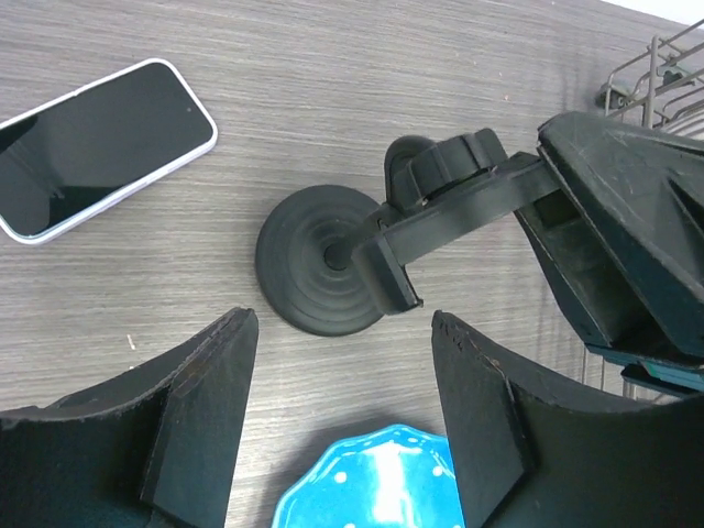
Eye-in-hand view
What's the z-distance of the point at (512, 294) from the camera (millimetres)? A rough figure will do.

~410 millimetres

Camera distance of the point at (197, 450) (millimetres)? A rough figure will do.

~89 millimetres

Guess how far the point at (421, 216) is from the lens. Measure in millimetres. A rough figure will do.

~123 millimetres

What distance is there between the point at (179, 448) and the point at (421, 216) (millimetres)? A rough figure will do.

~83 millimetres

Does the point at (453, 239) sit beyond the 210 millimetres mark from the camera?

no

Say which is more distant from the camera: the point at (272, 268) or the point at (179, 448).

the point at (272, 268)

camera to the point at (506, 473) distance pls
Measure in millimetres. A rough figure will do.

~80 millimetres

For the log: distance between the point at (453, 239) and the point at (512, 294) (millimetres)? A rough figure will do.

~313 millimetres

